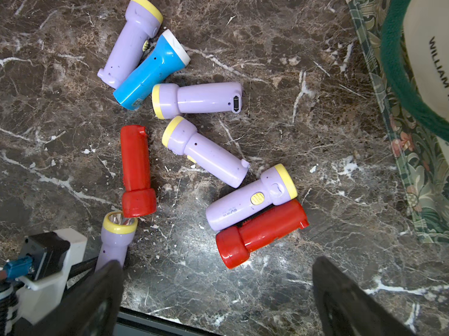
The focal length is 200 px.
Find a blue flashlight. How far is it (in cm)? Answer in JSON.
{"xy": [169, 58], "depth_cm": 26.7}
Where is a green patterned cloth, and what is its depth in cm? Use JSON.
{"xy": [447, 221], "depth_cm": 23.1}
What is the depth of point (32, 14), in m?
0.337
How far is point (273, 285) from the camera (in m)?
0.290
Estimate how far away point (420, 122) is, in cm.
17.1
